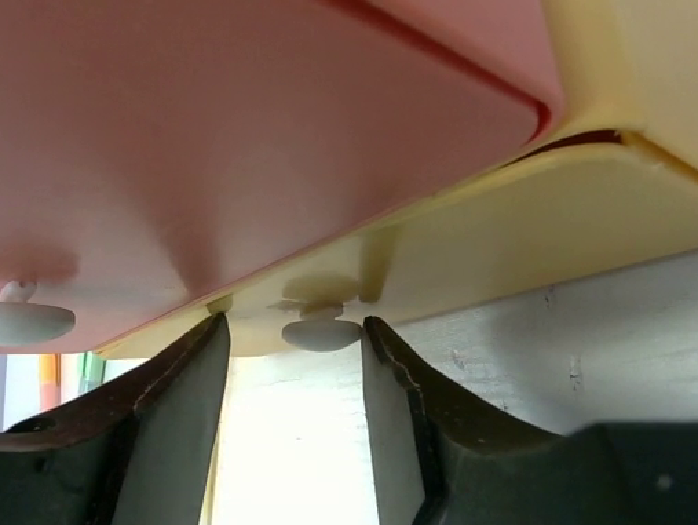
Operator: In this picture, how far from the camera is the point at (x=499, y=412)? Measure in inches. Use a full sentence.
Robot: The estimated depth of the point at (x=499, y=412) from the camera is 3.4 inches.
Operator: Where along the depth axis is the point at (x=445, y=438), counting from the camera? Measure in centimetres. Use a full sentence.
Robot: Looking through the camera, the point at (x=445, y=438) is about 6.9 centimetres away.
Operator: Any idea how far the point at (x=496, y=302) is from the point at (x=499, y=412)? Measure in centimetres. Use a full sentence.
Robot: Taking depth into account, the point at (x=496, y=302) and the point at (x=499, y=412) are 6.4 centimetres apart.
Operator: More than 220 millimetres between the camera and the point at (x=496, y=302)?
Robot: no
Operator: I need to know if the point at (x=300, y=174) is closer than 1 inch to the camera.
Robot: no
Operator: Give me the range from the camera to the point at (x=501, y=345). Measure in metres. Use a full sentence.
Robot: Relative to the camera, the point at (x=501, y=345) sits at a depth of 0.146 metres.
